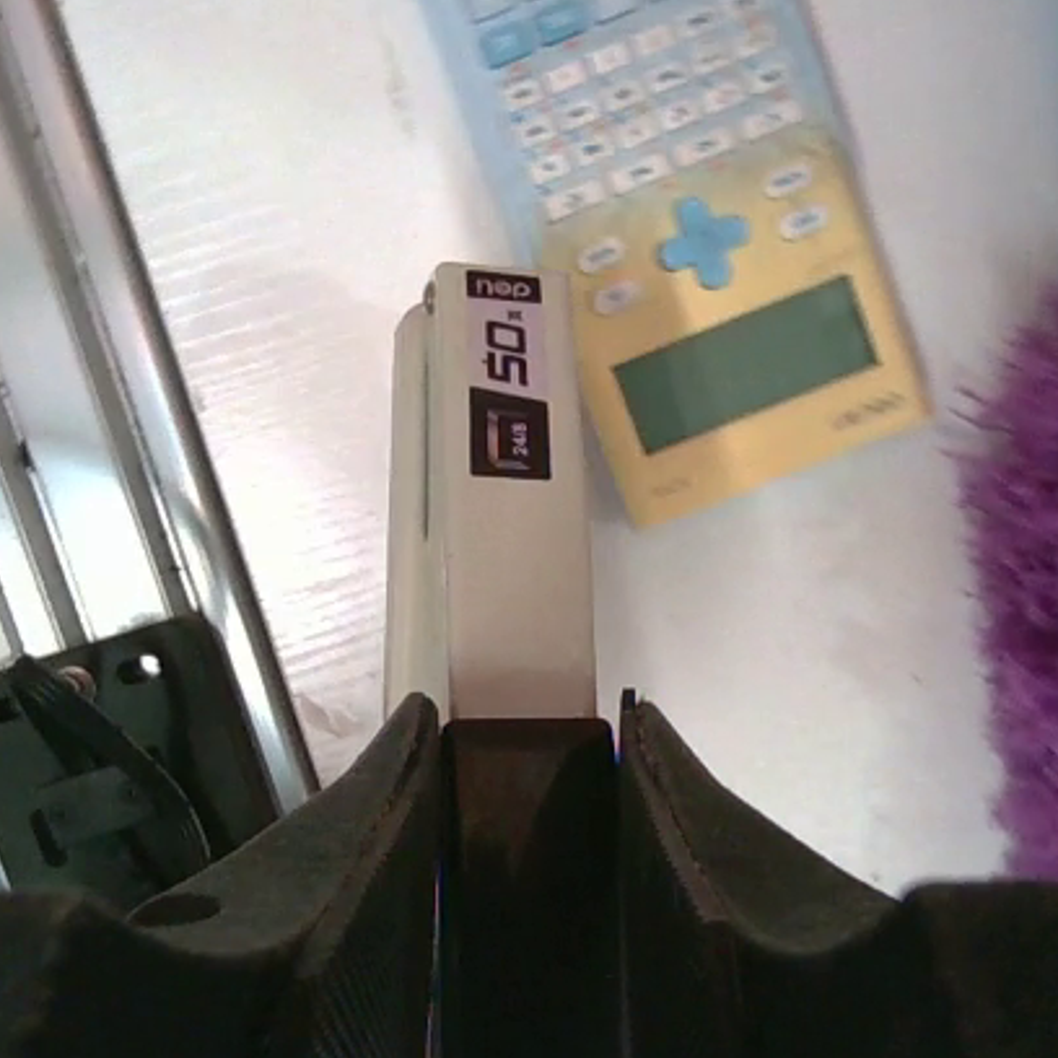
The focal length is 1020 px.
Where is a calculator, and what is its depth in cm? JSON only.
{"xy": [654, 123], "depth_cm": 23.3}
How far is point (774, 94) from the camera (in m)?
0.23
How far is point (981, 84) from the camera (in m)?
0.24
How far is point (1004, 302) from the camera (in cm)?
25.2
